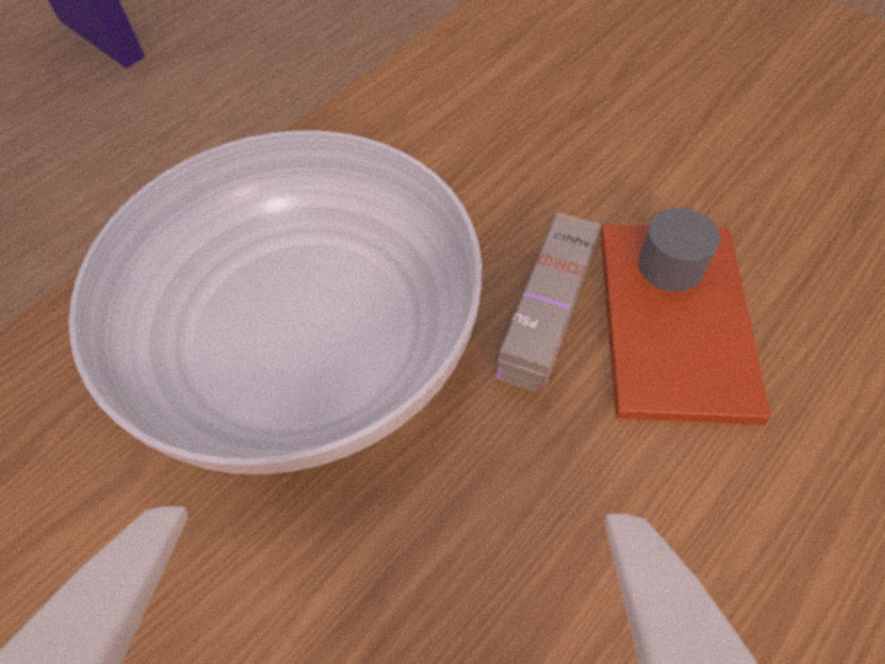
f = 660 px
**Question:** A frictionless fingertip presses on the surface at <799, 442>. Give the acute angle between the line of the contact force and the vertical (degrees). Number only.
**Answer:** 0

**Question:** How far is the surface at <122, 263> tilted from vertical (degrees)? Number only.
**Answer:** 21

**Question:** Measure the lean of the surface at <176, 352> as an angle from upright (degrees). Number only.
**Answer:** 60

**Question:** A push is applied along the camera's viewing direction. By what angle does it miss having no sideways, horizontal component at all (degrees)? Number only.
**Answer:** 32

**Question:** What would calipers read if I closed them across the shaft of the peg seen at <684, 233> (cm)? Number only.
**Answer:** 3

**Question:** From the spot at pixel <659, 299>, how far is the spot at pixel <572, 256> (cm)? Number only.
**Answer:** 5

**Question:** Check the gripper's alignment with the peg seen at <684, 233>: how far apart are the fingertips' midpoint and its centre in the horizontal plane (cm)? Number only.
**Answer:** 22

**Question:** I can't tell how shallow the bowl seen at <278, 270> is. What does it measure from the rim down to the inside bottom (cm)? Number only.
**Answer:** 5

